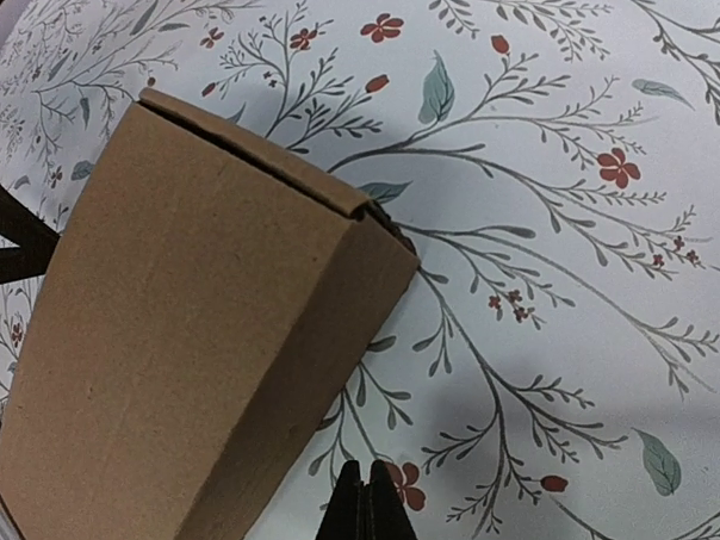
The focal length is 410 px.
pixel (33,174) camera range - 22 centimeters
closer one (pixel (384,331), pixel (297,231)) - pixel (297,231)
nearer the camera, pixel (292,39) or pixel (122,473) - pixel (122,473)
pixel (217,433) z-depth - 8 centimeters
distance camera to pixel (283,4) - 17 centimeters
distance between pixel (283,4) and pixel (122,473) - 20 centimeters
